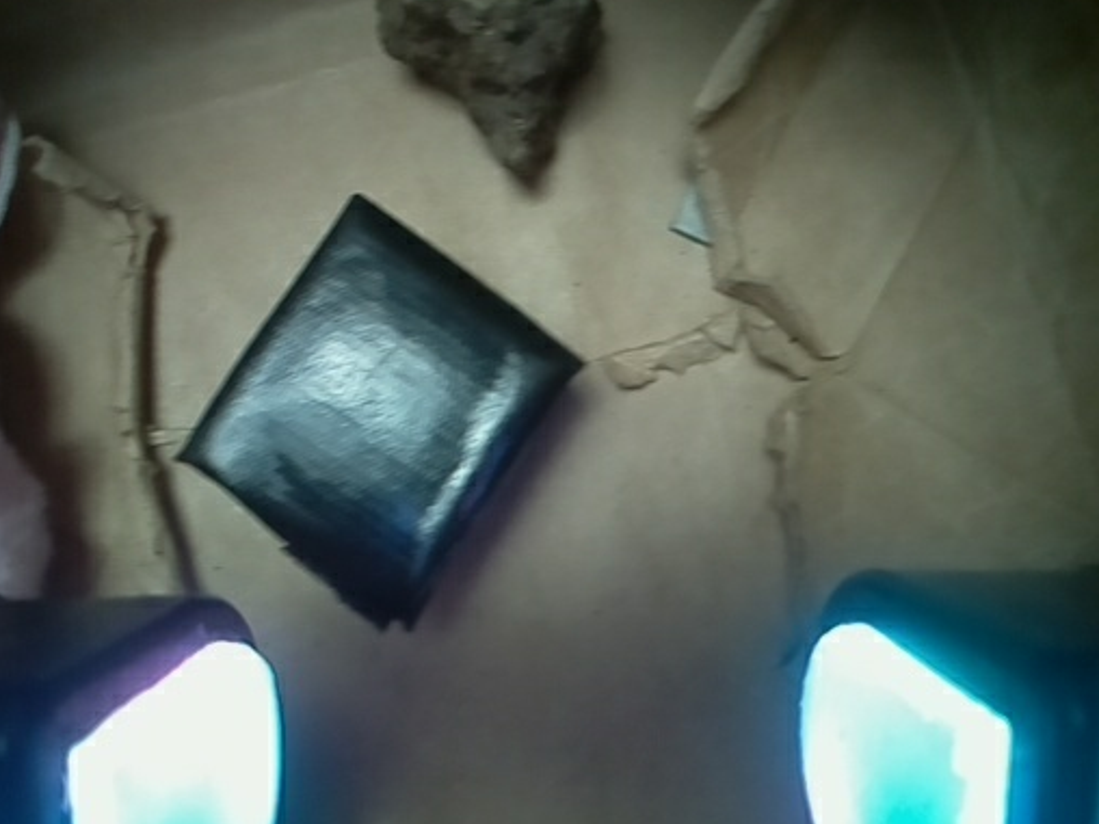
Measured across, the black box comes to 4.0 cm.
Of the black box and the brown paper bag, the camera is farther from the brown paper bag.
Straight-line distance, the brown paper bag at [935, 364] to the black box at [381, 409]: 9.4 cm.
